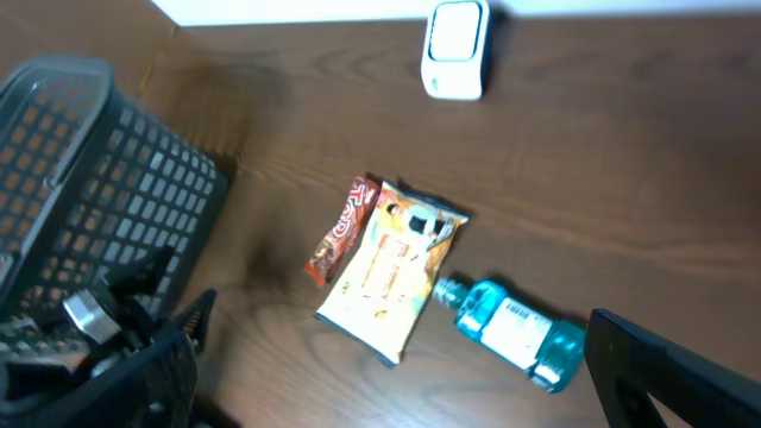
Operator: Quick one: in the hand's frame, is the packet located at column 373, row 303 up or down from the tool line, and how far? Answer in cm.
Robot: Down by 25.4 cm
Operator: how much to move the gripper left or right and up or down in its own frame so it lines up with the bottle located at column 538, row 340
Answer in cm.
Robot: Right by 17.5 cm, down by 23.2 cm
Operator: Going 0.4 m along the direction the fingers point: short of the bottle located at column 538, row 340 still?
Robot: No
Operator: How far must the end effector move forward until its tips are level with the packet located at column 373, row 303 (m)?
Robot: Around 0.346 m
